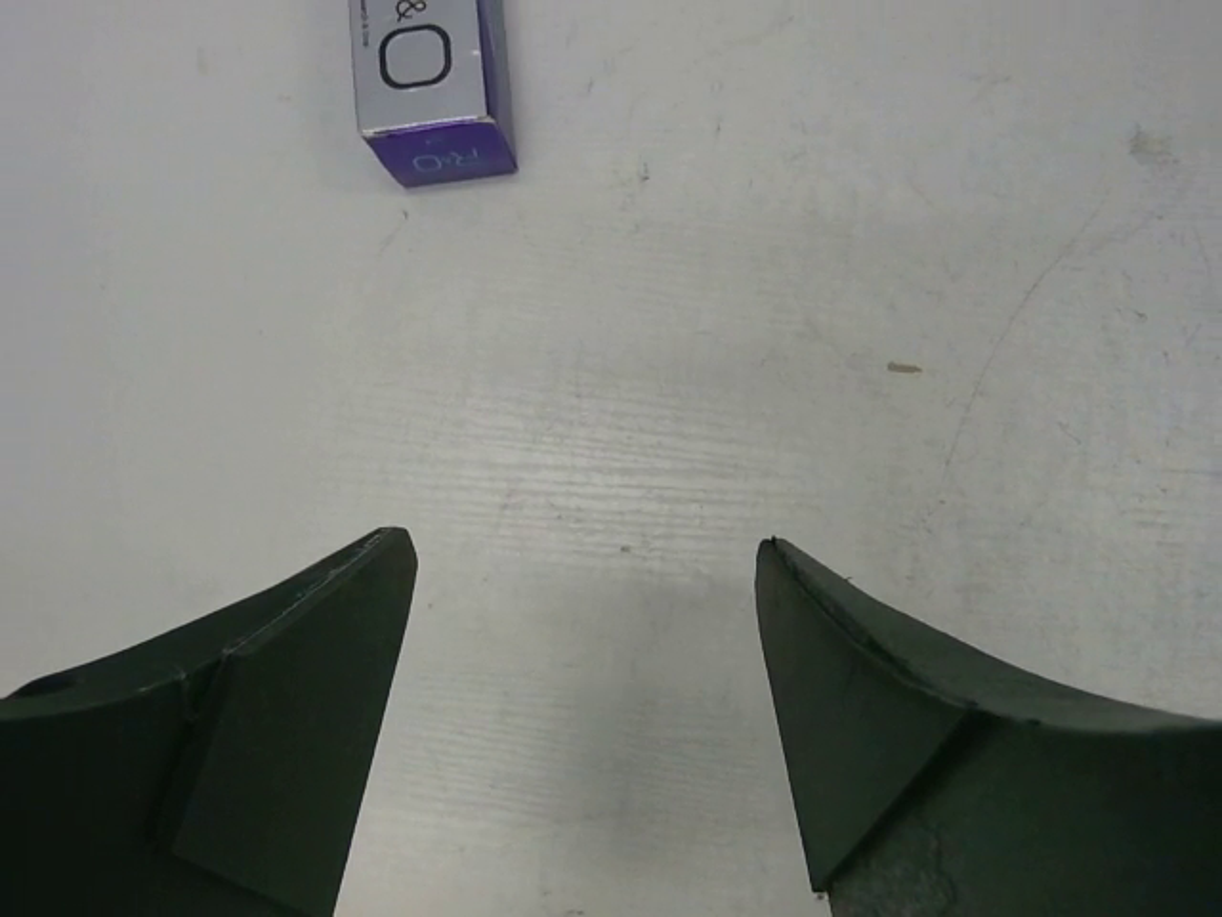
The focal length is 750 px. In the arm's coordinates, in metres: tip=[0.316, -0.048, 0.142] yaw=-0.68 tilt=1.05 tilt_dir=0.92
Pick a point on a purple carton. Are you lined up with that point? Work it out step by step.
Purple carton: pixel (430, 65)
Spot straight below the gripper: (613, 570)
Gap right in the image: about -0.064 m
Gap up in the image: about 0.172 m
Image right, in the arm's axes = (cos(yaw), sin(yaw)) = (cos(-0.68), sin(-0.68)) = (0.778, -0.629)
Image up, in the arm's axes = (-sin(yaw), cos(yaw)) = (0.629, 0.778)
Move = gap right * image right + gap up * image up = -0.064 * (0.778, -0.629) + 0.172 * (0.629, 0.778) = (0.058, 0.174) m
New position = tip + move = (0.316, -0.048) + (0.058, 0.174) = (0.374, 0.126) m
Distance to move = sqrt(0.058^2 + 0.174^2) = 0.183 m
Lined up (within 0.02 m)? 0.183 >= 0.02, so no
